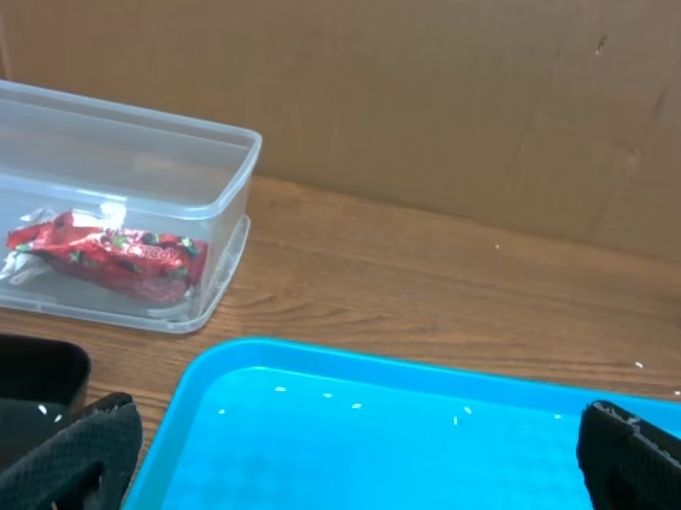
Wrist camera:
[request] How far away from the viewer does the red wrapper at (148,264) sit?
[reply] roughly 12.0 in
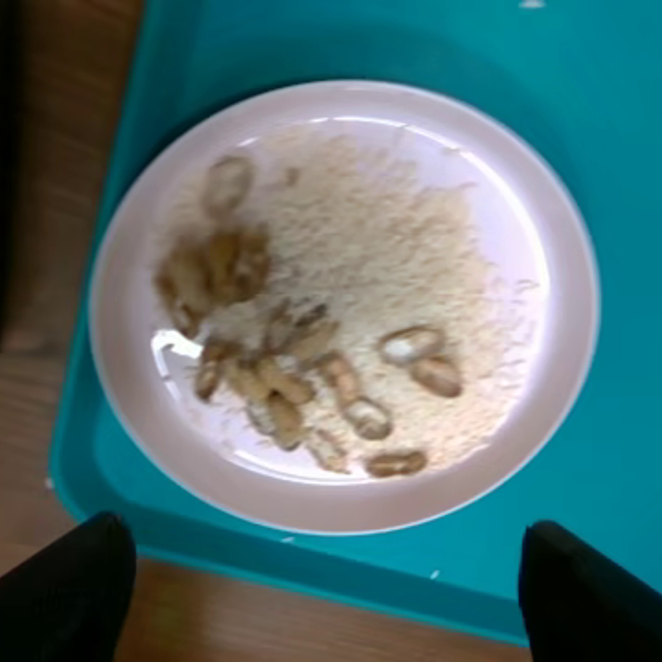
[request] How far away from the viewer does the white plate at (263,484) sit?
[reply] roughly 10.6 in
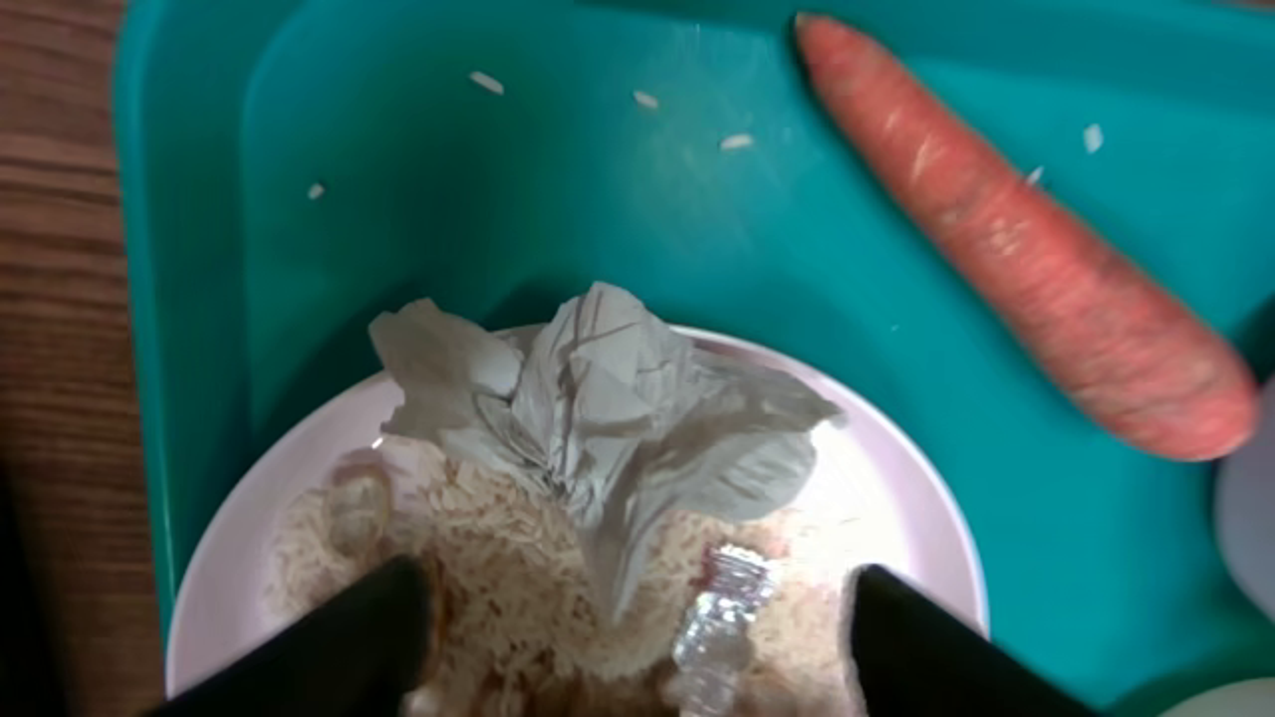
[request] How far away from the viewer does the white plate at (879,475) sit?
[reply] roughly 5.9 in
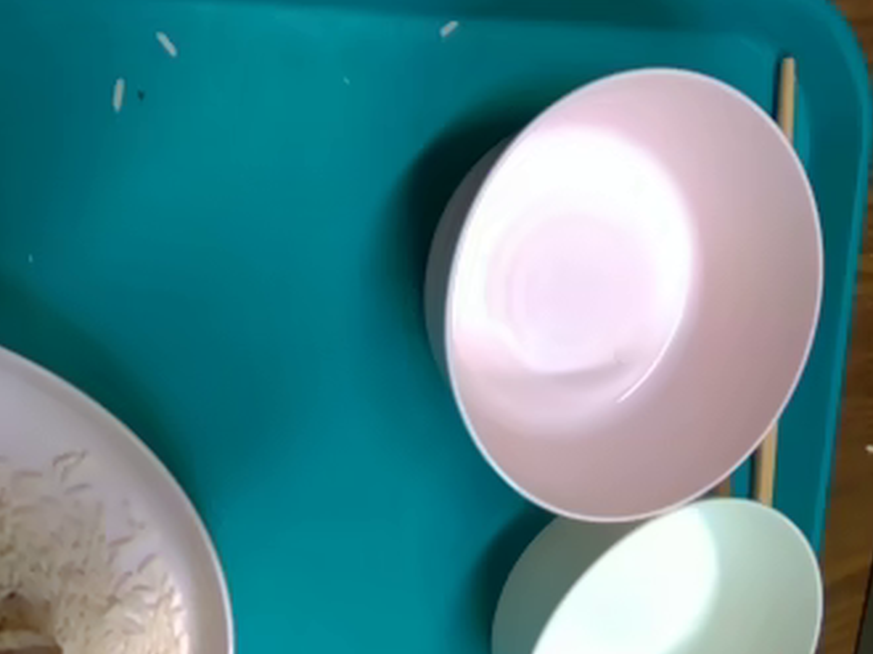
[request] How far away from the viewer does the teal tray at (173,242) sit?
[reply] roughly 8.5 in
